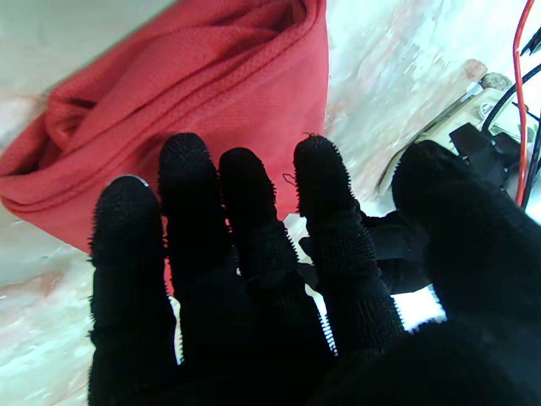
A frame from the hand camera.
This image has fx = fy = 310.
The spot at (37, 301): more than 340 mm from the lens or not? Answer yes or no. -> no
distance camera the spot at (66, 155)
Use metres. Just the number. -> 0.12
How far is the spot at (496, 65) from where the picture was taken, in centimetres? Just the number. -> 63
